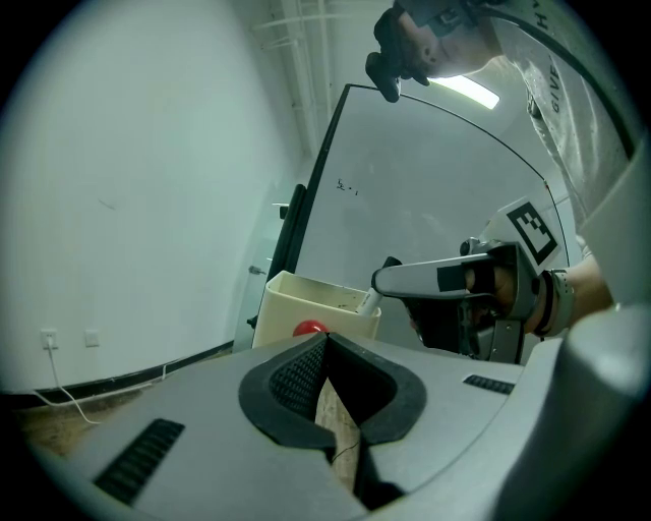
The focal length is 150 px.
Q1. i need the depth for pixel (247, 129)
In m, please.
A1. 1.217m

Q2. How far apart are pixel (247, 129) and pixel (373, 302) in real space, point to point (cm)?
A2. 195.6cm

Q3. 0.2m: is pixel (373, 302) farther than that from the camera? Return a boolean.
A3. False

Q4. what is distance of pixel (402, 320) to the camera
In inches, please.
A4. 8.8in

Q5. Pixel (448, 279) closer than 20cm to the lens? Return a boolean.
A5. True

